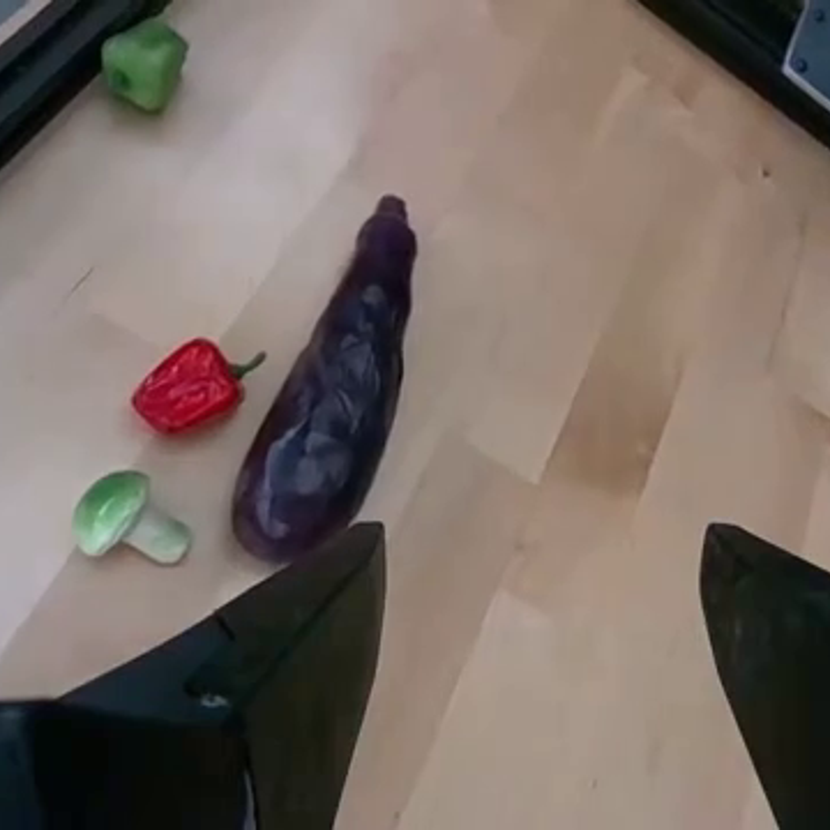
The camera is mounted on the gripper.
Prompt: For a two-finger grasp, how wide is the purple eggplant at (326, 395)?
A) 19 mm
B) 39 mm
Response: B

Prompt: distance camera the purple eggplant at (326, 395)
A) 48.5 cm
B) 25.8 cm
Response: B

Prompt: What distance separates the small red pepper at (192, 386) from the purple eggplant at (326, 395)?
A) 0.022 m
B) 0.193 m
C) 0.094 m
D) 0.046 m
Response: D

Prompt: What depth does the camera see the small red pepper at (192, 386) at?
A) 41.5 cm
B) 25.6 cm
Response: B

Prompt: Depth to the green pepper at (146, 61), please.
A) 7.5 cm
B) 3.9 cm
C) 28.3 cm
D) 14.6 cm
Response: C

